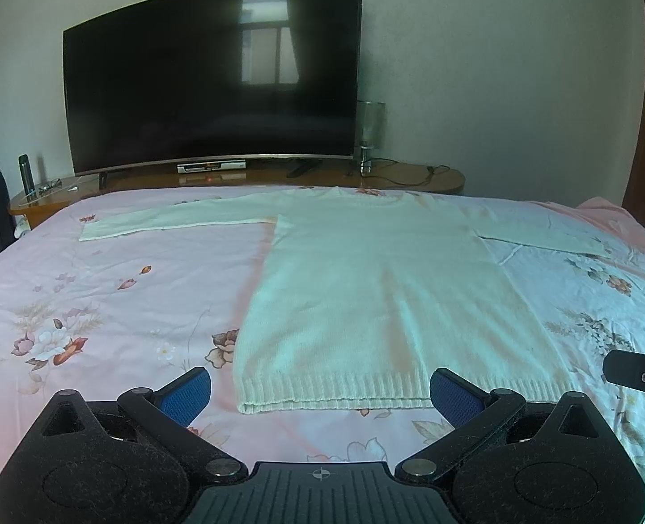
**Identify the one closer to the camera: the TV at [214, 71] or the point at [537, 424].**
The point at [537, 424].

**is the point at [171, 453] nearer to camera compared to the point at [522, 223]
True or false?**
True.

**Where in the image do you see the bed, and how far from the camera (in mm)?**
[97, 294], 374 millimetres

**Find a pale knit sweater and give the pixel.**
[379, 294]

